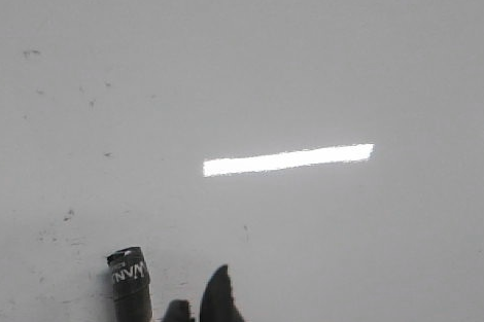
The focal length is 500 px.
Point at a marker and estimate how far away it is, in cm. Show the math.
Location: (131, 278)
Edges: (116, 309), (151, 305)
Size in pixels = sqrt((151 - 116)**2 + (309 - 305)**2) = 35 px
Physical size ~ 1.8 cm
Distance = focal length * physical size / size in pixels = 500 * 1.8 / 35 = 25.7 cm
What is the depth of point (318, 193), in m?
0.294
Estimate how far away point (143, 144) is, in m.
0.287
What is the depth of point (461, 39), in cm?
29.1
